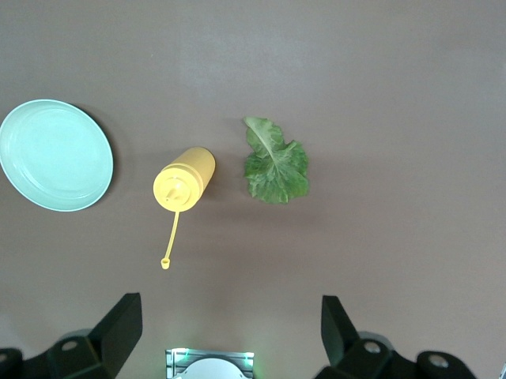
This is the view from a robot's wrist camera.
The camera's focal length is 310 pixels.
How much do the fingers need to go left or right to get in line with the leaf in centimetres? Answer: 5.4 cm to the right
Moving forward 10 cm along where it's aimed, does the hand stay short of the yellow bottle? Answer: yes
tell me up or down in the wrist image to point at the yellow bottle Answer: up
lateral offset of the yellow bottle from the gripper fingers in centimetres? Answer: 8.4 cm to the left
how much further does the gripper need to advance to be level with the leaf
(in centimetres) Answer: about 39.2 cm
